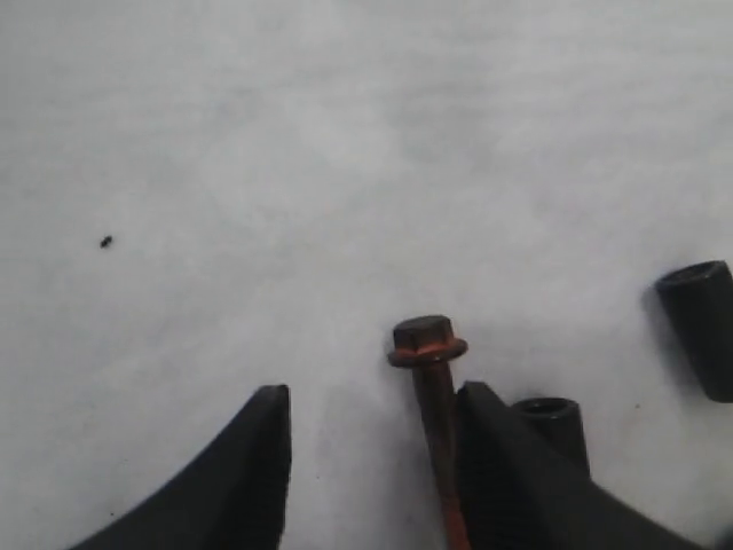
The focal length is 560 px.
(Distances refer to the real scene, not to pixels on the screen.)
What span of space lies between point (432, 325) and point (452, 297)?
1.3cm

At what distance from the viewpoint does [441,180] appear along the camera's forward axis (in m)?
0.15

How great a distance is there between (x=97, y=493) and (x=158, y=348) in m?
0.04

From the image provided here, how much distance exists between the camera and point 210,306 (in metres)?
0.15

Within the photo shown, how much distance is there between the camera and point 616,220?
155 mm

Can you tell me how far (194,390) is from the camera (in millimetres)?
145

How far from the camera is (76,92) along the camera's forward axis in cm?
14.7

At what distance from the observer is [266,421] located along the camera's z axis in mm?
94

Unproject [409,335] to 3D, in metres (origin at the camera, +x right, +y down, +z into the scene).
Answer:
(0.009, 0.022, 0.142)

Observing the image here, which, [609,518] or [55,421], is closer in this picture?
[609,518]

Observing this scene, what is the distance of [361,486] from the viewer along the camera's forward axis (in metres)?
0.15

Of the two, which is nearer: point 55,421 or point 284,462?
point 284,462

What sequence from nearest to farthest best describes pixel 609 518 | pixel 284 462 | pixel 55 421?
1. pixel 609 518
2. pixel 284 462
3. pixel 55 421

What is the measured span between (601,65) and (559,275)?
0.06 m

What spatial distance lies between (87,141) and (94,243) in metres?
0.03

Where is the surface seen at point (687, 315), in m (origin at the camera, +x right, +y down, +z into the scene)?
(0.080, 0.017, 0.144)

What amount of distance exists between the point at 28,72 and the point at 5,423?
9.0 centimetres

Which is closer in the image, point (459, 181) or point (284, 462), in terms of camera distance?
point (284, 462)

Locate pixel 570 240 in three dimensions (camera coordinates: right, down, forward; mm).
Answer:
(54, -3, 154)

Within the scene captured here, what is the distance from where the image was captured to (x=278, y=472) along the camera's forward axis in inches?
3.69

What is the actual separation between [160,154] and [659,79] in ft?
0.45

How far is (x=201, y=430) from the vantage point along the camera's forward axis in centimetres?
14.5

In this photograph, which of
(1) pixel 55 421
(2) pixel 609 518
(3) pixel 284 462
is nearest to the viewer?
(2) pixel 609 518
